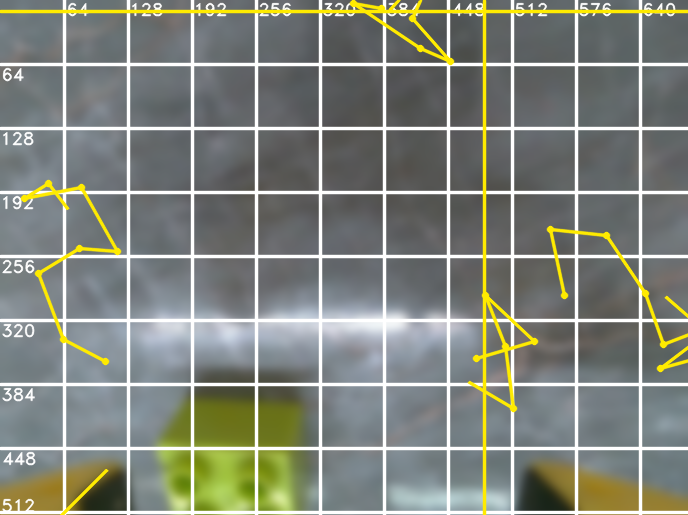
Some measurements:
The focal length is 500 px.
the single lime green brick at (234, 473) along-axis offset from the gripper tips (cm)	1.6
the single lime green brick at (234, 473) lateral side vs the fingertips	left
